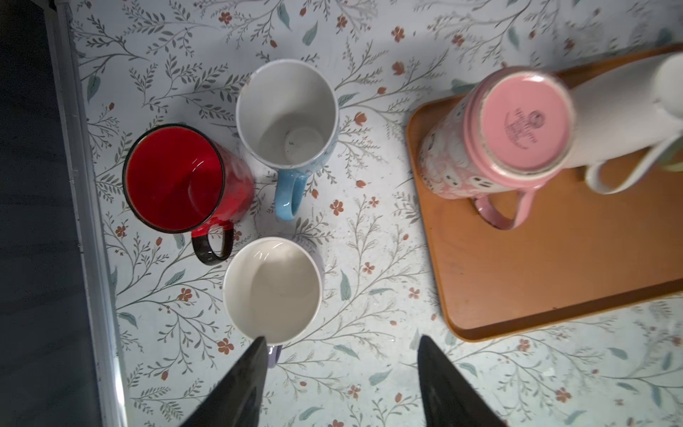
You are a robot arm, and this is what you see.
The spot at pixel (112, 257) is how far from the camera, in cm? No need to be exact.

29 cm.

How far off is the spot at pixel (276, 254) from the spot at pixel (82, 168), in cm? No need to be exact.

26 cm.

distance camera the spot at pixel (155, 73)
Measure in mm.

291 mm.

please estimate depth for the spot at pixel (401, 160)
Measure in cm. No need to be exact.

29 cm.

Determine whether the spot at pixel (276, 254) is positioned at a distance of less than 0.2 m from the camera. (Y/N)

N.

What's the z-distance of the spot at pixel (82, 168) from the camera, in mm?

291 mm.

